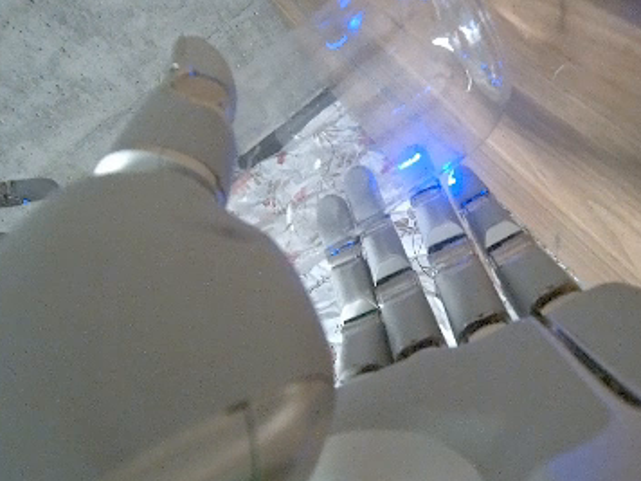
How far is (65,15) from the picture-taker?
0.754 meters

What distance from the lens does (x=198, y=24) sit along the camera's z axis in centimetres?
81.9

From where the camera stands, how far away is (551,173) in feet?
0.618

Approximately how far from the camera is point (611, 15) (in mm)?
102

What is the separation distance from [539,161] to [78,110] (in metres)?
0.859

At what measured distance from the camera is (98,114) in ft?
2.826

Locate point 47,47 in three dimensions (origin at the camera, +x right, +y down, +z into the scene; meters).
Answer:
(-0.419, -0.282, 0.773)

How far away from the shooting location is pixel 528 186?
226 millimetres

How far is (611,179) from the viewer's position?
145 millimetres

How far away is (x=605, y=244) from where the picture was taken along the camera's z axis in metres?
0.179

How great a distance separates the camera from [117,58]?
0.814 metres

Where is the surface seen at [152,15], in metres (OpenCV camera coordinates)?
(-0.274, -0.354, 0.787)

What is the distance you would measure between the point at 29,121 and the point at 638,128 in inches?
36.95

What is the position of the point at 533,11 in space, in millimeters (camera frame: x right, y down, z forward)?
(76, -75, 133)
